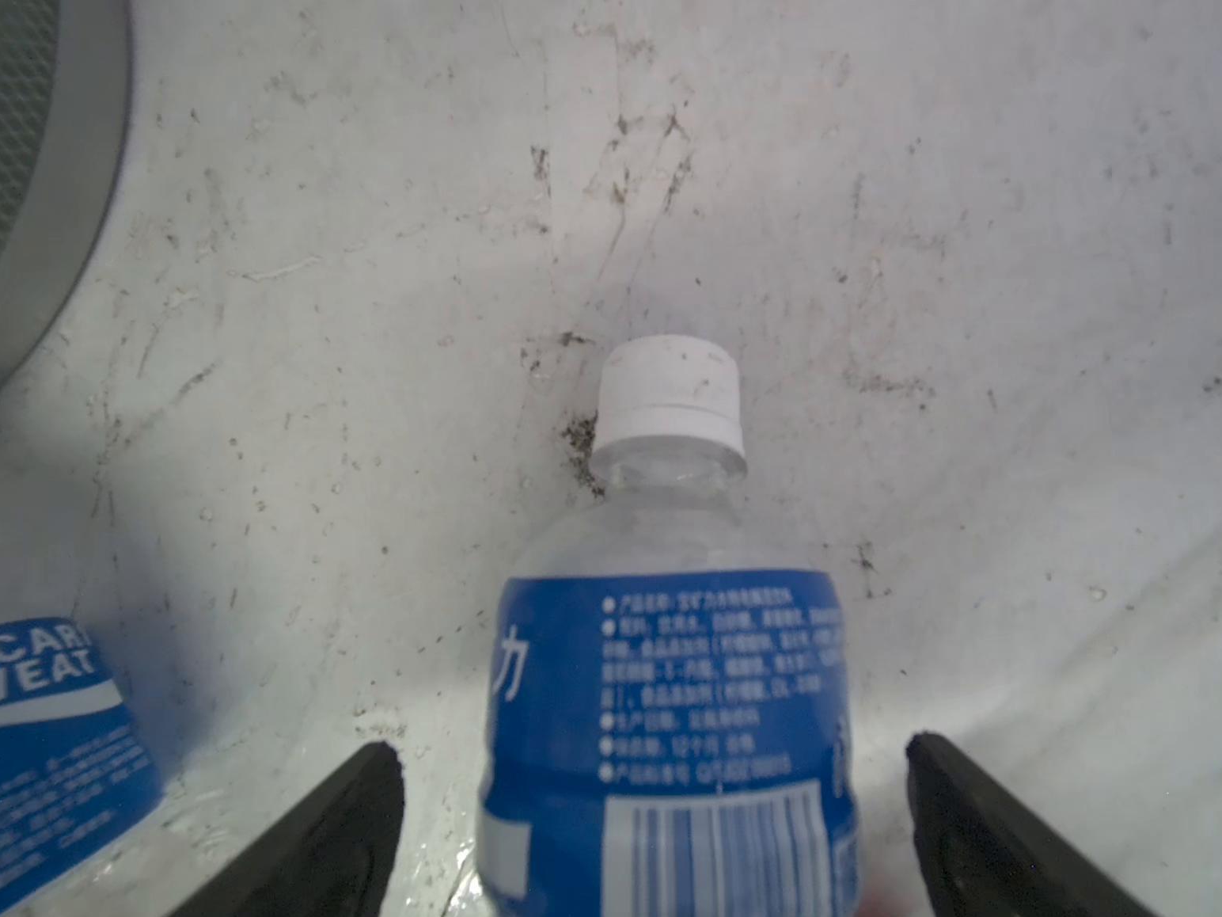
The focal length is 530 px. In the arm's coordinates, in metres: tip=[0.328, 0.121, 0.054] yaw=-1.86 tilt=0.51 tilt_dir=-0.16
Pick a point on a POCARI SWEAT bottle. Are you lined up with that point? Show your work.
POCARI SWEAT bottle: pixel (669, 813)
Going straight down, the gripper lands at: (641, 765)
Offset right in the picture: about 0.006 m
Offset up in the picture: about 0.009 m (measured in the arm's xy plane; from this camera angle, the point appears below the landing spot)
Picture right, in the arm's axes = (cos(yaw), sin(yaw)) = (cos(-1.86), sin(-1.86)) = (-0.285, -0.958)
Picture up, in the arm's axes = (-sin(yaw), cos(yaw)) = (0.958, -0.285)
Move = offset right * picture right + offset up * picture up = 0.006 * (-0.285, -0.958) + 0.009 * (0.958, -0.285) = (0.007, -0.008) m
New position = tip + move = (0.328, 0.121) + (0.007, -0.008) = (0.335, 0.113) m
Length of the move = sqrt(0.007^2 + (-0.008)^2) = 0.011 m
Lined up (within 0.02 m)? 0.011 < 0.02, so yes
